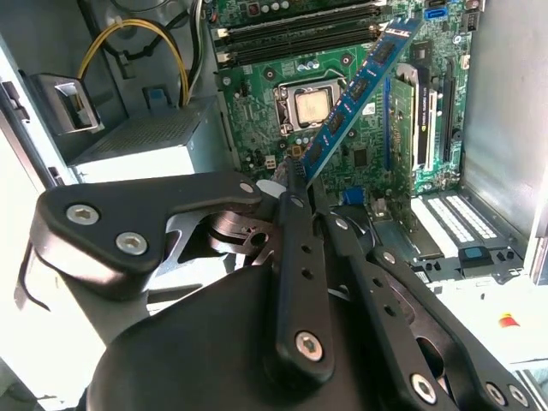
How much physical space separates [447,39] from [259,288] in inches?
13.16

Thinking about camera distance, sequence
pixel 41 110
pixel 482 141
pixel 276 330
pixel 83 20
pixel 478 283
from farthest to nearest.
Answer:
1. pixel 482 141
2. pixel 83 20
3. pixel 478 283
4. pixel 41 110
5. pixel 276 330

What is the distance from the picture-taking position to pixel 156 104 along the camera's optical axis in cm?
35.3

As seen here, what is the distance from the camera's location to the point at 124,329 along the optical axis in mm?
70

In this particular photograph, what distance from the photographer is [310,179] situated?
16.1cm

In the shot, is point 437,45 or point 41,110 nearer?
point 41,110

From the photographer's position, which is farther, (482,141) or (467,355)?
(482,141)

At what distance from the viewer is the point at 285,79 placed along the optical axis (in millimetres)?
334

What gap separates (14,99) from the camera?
0.639 feet

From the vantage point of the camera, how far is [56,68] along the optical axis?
247 mm

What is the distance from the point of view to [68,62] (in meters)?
0.27

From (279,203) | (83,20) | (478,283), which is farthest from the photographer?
(83,20)

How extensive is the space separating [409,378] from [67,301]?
0.07 meters

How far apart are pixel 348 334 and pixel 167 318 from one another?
43 mm

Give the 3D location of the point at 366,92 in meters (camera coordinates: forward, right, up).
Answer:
(0.153, 0.042, 0.050)

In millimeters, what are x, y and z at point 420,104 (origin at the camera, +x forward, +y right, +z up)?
(277, 122, 81)

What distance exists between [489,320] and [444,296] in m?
0.29

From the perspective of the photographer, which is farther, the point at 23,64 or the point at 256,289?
the point at 23,64

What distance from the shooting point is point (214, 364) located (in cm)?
6.3

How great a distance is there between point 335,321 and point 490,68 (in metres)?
0.32

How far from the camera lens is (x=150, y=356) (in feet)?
0.20

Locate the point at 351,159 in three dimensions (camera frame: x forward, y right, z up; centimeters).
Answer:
(37.8, 8.7, 4.8)
